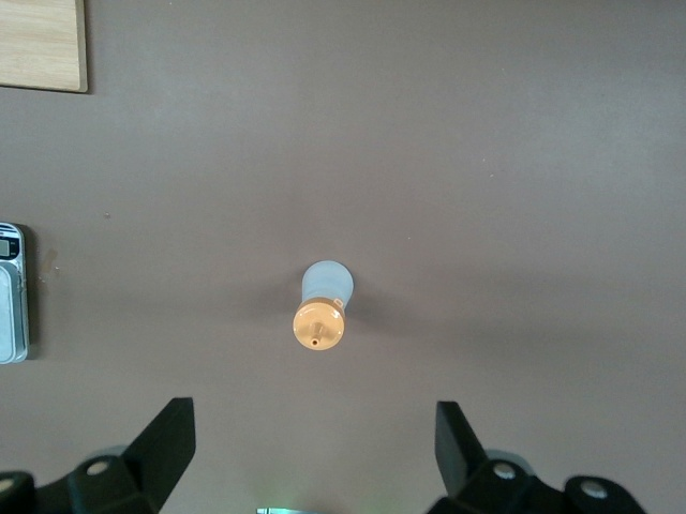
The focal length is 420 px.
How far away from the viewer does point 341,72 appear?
20.43 inches

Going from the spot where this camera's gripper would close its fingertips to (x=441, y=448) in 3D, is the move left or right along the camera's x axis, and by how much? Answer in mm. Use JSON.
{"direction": "right", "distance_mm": 43}

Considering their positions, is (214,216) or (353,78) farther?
(214,216)

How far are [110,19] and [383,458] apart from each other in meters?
0.715

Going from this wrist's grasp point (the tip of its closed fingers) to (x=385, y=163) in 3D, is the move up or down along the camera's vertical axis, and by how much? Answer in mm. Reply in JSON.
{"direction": "up", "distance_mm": 185}

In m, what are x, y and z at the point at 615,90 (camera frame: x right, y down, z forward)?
(0.341, -0.213, 0.518)

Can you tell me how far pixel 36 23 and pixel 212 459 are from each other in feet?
2.106

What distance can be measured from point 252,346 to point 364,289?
0.185m

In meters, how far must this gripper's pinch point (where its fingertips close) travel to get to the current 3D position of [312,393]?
0.479

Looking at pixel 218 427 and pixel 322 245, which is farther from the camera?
pixel 218 427

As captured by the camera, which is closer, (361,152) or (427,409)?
(361,152)

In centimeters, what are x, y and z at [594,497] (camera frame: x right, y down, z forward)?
(5.6, 5.4, 9.3)

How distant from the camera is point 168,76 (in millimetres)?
523

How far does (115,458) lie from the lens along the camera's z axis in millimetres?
116

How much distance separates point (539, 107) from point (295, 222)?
13.70 inches

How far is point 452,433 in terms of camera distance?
12.4 centimetres

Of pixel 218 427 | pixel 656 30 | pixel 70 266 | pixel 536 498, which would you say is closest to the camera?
pixel 536 498

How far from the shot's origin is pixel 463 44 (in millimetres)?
510

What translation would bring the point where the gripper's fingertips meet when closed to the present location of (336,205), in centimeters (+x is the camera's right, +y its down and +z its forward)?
(-0.2, -13.2, 39.2)

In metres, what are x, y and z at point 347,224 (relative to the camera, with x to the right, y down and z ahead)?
(0.003, -0.047, 0.561)

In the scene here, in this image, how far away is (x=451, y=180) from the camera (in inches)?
21.51

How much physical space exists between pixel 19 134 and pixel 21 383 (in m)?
0.369

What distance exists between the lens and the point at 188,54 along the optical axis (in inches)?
20.35

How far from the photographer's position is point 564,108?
1.720 ft

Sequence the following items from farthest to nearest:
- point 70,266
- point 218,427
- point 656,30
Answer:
point 218,427 > point 70,266 > point 656,30

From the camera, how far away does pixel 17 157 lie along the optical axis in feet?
1.800

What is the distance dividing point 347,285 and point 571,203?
0.318 m
